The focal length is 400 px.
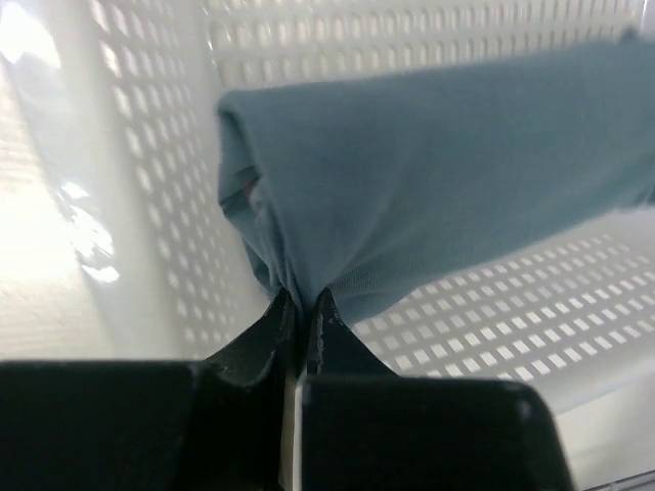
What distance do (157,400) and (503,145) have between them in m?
0.192

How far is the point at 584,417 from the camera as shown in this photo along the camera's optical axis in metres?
0.407

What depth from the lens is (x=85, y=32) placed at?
167 millimetres

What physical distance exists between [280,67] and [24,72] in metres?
0.109

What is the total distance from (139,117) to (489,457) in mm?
199

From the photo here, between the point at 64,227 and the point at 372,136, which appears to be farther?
the point at 64,227

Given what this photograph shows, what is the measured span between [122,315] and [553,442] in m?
0.224

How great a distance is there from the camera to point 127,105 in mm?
181

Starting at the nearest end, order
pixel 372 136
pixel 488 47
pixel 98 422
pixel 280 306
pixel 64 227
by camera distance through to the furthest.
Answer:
pixel 98 422, pixel 280 306, pixel 372 136, pixel 64 227, pixel 488 47

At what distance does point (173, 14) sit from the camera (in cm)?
17.5

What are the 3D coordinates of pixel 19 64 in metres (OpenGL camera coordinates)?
(-0.127, 0.076, -0.164)

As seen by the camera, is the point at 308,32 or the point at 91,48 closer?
the point at 91,48

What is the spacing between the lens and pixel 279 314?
0.368 feet

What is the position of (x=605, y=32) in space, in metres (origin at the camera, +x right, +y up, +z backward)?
(0.178, 0.137, -0.252)

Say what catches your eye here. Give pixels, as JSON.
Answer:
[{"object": "t-shirt", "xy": [430, 174]}]

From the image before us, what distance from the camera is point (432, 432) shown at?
0.100 feet

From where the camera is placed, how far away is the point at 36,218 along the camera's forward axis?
0.606 feet

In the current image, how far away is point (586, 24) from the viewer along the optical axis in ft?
0.804
